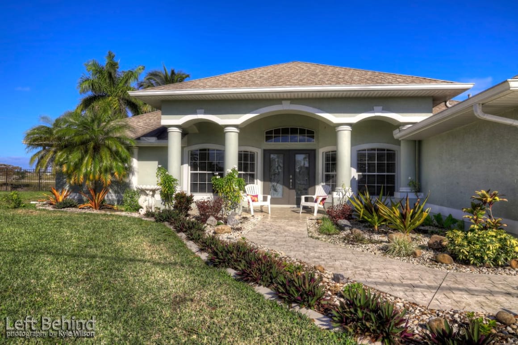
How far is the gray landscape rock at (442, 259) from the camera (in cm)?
458.6
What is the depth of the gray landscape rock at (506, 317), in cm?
269.7
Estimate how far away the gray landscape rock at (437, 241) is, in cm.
540.2
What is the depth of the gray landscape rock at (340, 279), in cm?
380.9
